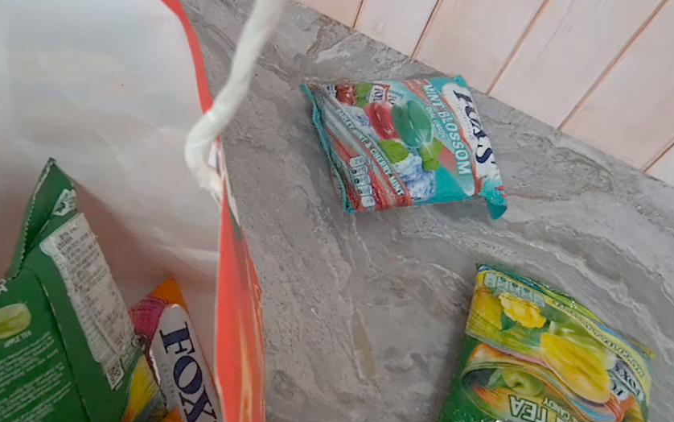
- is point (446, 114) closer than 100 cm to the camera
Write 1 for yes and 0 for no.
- 1
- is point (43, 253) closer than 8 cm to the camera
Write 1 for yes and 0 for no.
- 0
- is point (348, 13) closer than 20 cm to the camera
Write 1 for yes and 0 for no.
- 0
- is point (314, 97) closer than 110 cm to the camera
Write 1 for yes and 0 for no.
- 1
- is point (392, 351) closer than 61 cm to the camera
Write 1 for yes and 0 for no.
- 1
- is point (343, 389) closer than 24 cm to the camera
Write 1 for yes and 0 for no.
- 0
